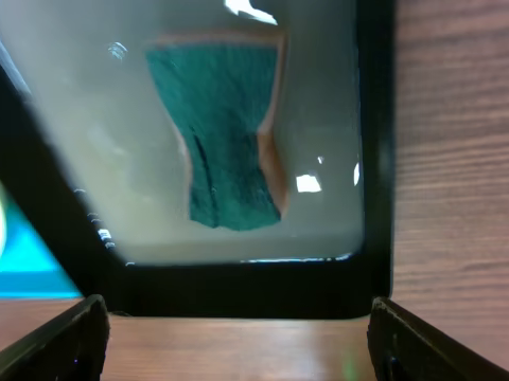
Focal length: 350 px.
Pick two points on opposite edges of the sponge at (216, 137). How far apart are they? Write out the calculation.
Real size ≈ 9.4 cm
Endpoints: (214, 34), (218, 225)
Size in the image = √((218 - 214)² + (225 - 34)²) = 191 px
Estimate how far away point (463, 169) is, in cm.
17.0
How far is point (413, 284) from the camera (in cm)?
22.1
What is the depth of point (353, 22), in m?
0.139
